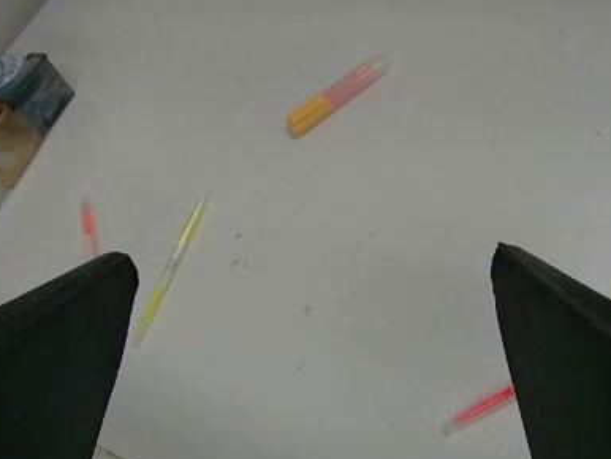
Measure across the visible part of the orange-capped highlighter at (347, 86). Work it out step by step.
Physical size ≈ 12.0 cm
Opposite edges: (289, 129), (385, 59)
Apparent size = √((385 − 289)² + (129 − 59)²) = 119 px
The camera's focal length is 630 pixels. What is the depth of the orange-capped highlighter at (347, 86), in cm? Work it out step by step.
Depth = focal length × physical size / apparent size = 630 × 12.0 / 119 = 63.5 cm
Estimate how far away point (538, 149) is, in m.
0.516
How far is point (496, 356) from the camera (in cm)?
43.7
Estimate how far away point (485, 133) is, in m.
0.542
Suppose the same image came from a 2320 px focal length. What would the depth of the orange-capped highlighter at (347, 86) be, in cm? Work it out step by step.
Depth = focal length × physical size / apparent size = 2320 × 12.0 / 119 = 233.9 cm
